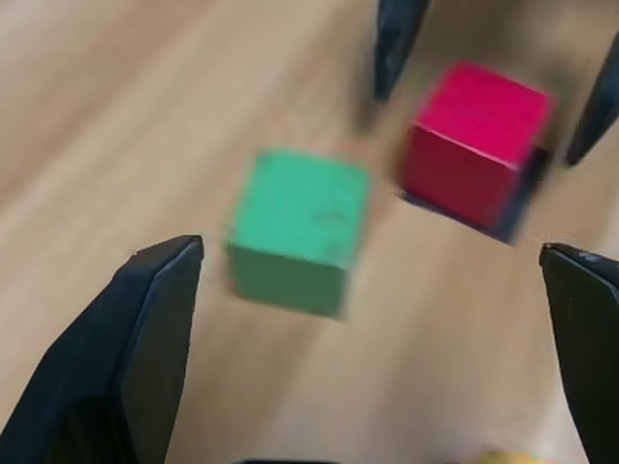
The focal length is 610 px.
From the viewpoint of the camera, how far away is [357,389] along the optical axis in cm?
20.3

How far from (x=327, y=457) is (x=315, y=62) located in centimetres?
18.3

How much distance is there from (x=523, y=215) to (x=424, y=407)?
90mm

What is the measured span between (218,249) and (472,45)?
0.533 ft

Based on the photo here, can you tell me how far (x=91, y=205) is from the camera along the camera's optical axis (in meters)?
0.249

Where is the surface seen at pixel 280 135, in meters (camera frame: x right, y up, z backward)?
(-0.013, 0.042, -0.266)

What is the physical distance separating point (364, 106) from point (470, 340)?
0.118 meters

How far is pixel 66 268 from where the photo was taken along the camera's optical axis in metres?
0.233

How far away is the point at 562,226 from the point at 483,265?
3.8 centimetres

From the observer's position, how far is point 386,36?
0.226 m

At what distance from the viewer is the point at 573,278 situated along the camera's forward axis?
107mm

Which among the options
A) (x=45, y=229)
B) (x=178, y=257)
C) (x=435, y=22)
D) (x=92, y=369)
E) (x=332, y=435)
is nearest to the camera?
(x=92, y=369)

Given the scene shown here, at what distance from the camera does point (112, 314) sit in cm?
8.9

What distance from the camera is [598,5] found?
0.305m

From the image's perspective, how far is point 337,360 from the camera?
0.209m

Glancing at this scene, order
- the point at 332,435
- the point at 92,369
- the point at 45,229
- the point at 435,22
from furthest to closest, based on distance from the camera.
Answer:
the point at 435,22 → the point at 45,229 → the point at 332,435 → the point at 92,369

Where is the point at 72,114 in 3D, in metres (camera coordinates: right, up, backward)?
(-0.107, 0.053, -0.277)

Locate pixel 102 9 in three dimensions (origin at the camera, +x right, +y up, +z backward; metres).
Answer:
(-0.107, 0.115, -0.317)

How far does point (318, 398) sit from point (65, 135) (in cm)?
16.3

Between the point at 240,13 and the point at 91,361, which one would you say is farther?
the point at 240,13

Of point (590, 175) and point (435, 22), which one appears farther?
point (435, 22)

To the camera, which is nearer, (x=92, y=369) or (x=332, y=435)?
(x=92, y=369)

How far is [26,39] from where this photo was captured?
1.008ft
